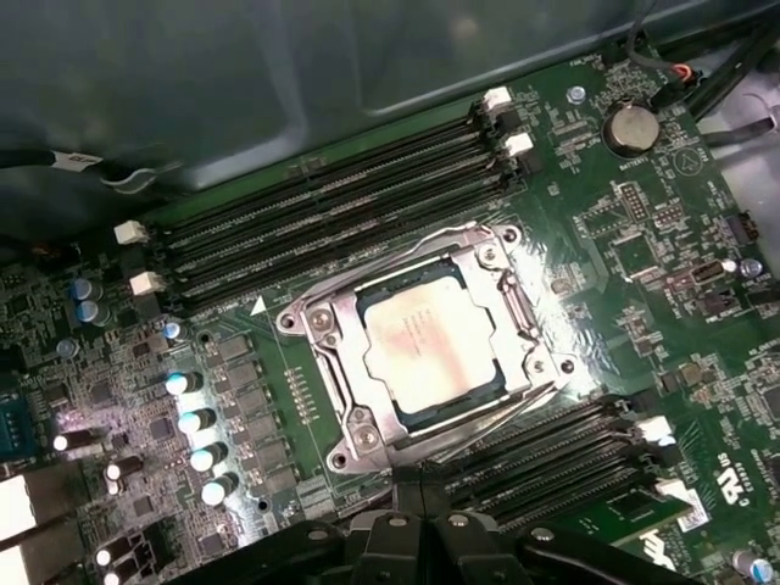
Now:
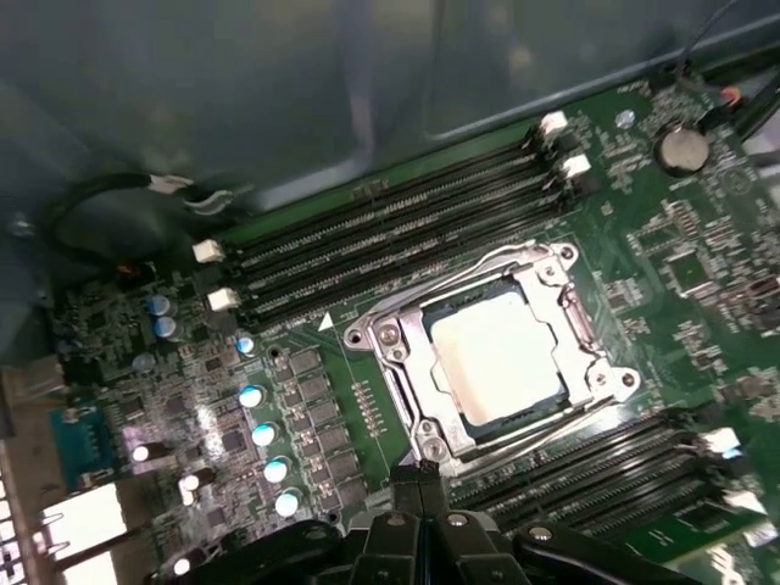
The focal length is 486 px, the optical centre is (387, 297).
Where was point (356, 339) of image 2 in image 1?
[290, 324]
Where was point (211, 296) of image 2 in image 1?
[133, 280]
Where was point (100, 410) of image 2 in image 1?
[22, 397]
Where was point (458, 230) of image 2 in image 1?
[398, 211]
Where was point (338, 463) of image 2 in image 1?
[267, 451]
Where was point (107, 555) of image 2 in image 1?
[19, 547]
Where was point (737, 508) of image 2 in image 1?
[666, 497]
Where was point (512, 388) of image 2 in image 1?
[447, 375]
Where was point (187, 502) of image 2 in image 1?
[112, 491]
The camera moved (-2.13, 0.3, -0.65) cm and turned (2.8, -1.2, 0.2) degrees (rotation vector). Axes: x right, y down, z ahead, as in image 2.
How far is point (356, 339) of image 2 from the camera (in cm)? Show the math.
Same point in image 1: (290, 324)
Lens distortion: small
With the camera's turn undone = (290, 324) rotated by (-2.8, 1.2, -0.2) degrees = (300, 348)
Disparity in x = 300 - 356 = -56 px
Pixels from centre = 300 - 387 = -87 px
Depth = (focal length × move right - pixels from centre × move ahead) / disparity = (486 × (-2.13) - (-87) × (-0.65)) / (-56) = (-1035.18 - 56.55) / (-56) = -1091.73 / (-56) = 19.5 cm
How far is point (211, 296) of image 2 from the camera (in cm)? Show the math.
Same point in image 1: (133, 280)
Lens distortion: small
With the camera's turn undone = (133, 280) rotated by (-2.8, 1.2, -0.2) degrees = (146, 305)
Disparity in x = 146 - 211 = -65 px
Pixels from centre = 146 - 387 = -241 px
Depth = (focal length × move right - pixels from centre × move ahead) / disparity = (486 × (-2.13) - (-241) × (-0.65)) / (-65) = (-1035.18 - 156.65) / (-65) = -1191.83 / (-65) = 18.3 cm
